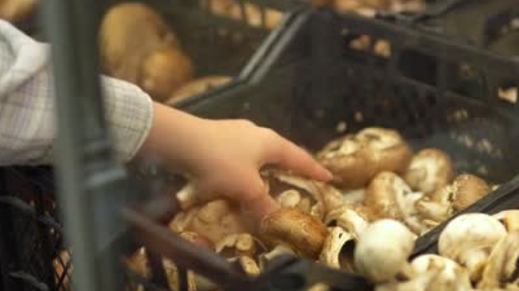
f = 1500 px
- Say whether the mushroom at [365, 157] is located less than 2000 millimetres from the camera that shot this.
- Yes
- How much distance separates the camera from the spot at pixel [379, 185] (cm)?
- About 118.9 centimetres.
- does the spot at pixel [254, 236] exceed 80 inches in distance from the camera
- No
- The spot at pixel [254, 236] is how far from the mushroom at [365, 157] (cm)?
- Looks like 15.6 centimetres.
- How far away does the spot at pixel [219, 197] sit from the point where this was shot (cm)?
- About 109.5 centimetres.
